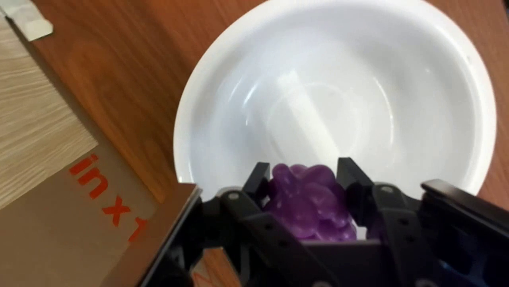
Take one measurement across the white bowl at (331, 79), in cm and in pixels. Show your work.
Real span ≈ 19.4 cm
Edges: (181, 100), (493, 97)
Apparent span = √((493 - 181)² + (100 - 97)²) = 312 px
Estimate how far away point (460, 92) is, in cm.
18.5
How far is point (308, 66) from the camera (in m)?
0.24
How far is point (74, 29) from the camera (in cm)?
25.3
